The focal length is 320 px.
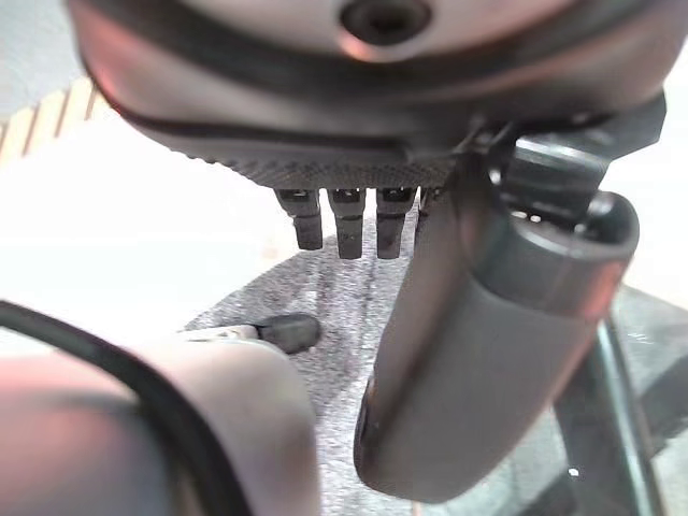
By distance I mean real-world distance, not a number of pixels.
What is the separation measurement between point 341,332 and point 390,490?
1.649 feet

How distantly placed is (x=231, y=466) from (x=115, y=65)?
75 millimetres

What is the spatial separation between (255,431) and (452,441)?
0.048 m

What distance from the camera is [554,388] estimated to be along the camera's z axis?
66 mm

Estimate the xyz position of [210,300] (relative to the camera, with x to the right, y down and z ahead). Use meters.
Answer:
(-0.260, 0.051, 0.566)

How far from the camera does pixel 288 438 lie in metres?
0.099

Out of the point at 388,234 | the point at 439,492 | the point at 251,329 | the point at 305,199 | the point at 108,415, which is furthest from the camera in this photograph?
the point at 251,329

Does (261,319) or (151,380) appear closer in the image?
(151,380)

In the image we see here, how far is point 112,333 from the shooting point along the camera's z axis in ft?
1.751

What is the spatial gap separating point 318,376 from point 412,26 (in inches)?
23.15

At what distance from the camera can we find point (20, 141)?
55.1 cm

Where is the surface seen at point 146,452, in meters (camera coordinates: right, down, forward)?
(-0.038, 0.032, 0.058)

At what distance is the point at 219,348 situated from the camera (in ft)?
0.343

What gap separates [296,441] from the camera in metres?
0.105

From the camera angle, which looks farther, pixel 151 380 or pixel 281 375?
pixel 281 375

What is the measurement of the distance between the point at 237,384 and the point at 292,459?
29 mm

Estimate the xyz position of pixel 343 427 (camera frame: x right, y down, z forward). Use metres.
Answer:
(-0.029, 0.277, 0.580)

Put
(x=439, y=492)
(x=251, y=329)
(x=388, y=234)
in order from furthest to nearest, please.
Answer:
(x=251, y=329) → (x=388, y=234) → (x=439, y=492)

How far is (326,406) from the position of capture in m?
0.580

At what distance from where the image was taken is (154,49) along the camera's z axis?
0.164ft

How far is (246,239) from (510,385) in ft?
1.903

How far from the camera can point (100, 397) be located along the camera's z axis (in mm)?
62

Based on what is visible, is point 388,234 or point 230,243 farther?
point 230,243
